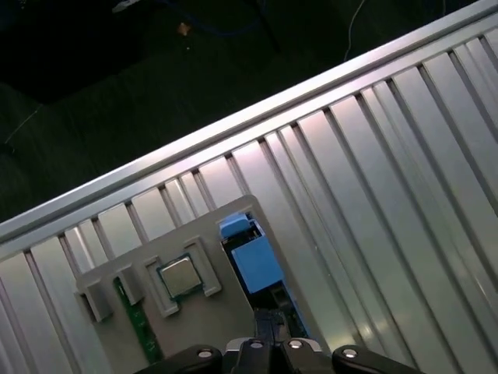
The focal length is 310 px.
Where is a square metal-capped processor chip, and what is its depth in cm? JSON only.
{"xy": [179, 274], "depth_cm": 30.3}
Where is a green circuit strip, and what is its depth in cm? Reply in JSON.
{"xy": [148, 340], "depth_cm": 29.4}
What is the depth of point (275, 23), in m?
1.171
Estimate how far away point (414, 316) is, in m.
0.320
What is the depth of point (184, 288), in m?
0.302
